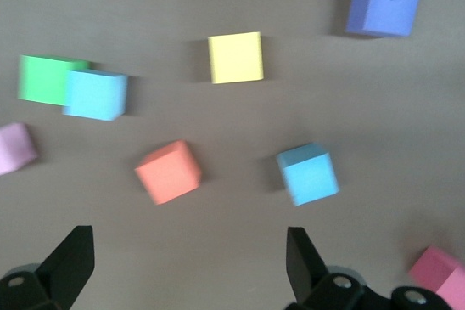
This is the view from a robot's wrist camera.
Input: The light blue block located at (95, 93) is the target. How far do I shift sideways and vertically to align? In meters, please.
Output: 0.143 left; 0.074 up
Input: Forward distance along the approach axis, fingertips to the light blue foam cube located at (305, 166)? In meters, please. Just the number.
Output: 0.290
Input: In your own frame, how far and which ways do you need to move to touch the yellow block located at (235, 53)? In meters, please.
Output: 0.042 right; 0.125 up; 0.269 forward
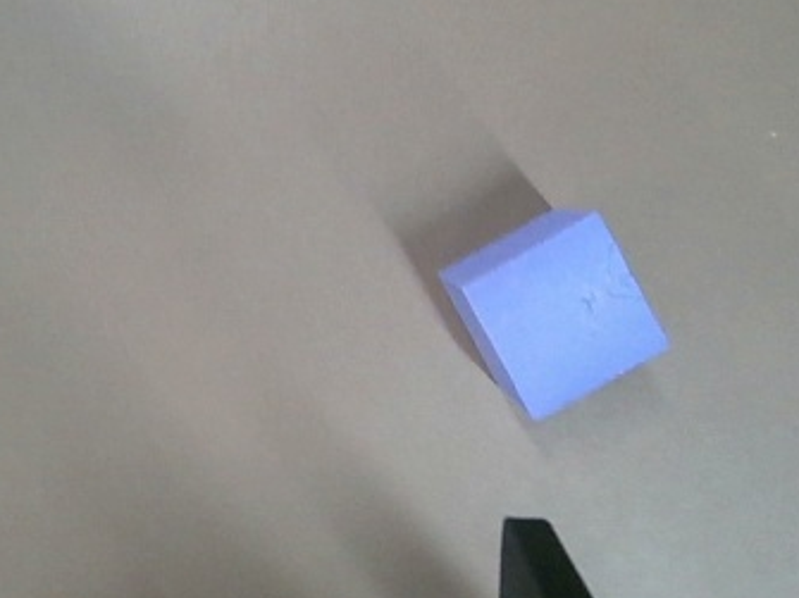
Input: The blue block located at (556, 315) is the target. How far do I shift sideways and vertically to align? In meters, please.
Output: 0.113 right; 0.009 up
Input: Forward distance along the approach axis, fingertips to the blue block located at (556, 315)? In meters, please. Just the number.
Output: 0.191
